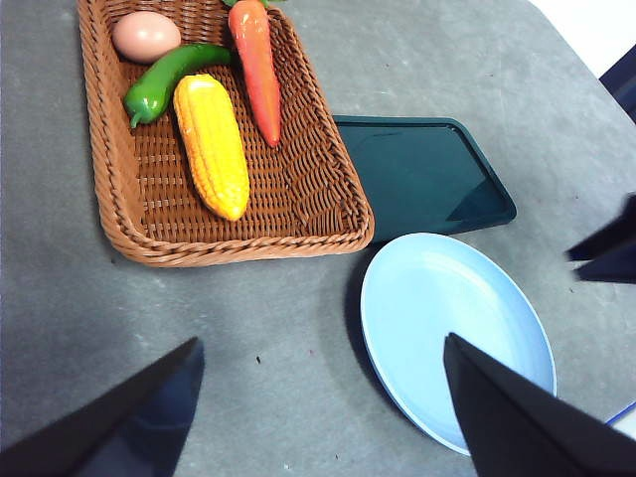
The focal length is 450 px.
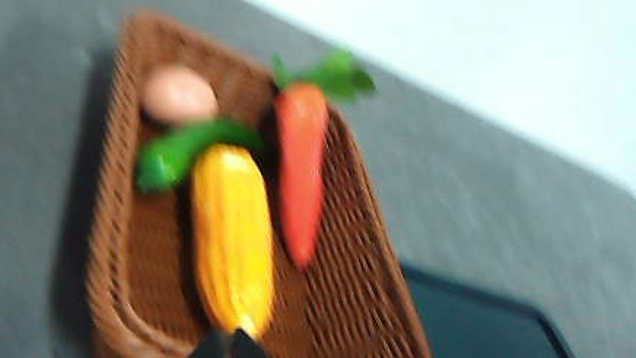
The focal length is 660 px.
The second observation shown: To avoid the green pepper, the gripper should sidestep right.
